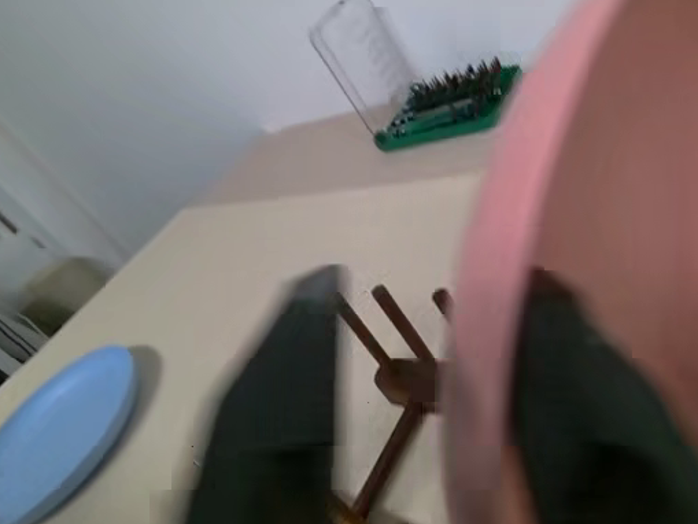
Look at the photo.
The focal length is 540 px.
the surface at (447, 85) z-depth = 62.7 cm
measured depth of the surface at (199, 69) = 88.5 cm
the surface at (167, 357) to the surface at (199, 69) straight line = 53.4 cm
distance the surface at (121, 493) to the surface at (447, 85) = 52.6 cm
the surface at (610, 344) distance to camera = 7.2 cm
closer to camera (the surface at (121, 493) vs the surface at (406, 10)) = The surface at (121, 493)
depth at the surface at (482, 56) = 63.5 cm
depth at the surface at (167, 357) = 55.4 cm
